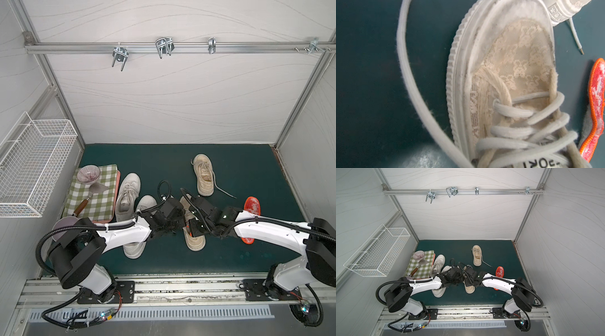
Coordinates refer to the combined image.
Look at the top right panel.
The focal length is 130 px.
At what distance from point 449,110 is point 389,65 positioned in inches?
2.22

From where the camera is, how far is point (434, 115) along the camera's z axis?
12.4cm

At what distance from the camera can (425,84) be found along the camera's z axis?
0.121m

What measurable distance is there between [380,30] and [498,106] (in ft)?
0.335

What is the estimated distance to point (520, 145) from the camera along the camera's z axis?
78 millimetres

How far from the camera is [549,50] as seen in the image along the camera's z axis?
4.82 inches

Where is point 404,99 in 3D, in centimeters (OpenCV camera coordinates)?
(-5.3, 1.2, 11.4)

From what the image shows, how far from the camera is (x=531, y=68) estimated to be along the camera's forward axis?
0.116 meters

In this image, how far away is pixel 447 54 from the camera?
130 millimetres

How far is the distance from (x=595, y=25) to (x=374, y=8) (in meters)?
0.396

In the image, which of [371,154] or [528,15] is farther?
[528,15]

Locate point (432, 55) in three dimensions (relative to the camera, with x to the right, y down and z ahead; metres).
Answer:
(-0.033, -0.023, 0.124)

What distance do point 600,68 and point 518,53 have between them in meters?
0.296

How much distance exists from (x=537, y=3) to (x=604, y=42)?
31.6 cm

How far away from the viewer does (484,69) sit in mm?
111

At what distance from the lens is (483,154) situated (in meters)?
0.083

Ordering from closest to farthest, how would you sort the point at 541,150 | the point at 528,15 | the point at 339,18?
the point at 541,150, the point at 339,18, the point at 528,15

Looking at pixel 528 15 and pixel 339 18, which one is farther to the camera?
pixel 528 15

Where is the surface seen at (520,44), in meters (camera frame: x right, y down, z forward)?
(0.046, -0.034, 0.121)

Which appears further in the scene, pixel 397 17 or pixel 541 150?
pixel 397 17

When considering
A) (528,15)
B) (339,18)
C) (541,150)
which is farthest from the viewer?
(528,15)

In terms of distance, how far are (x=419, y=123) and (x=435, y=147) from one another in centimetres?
2.7

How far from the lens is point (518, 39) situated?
121 mm
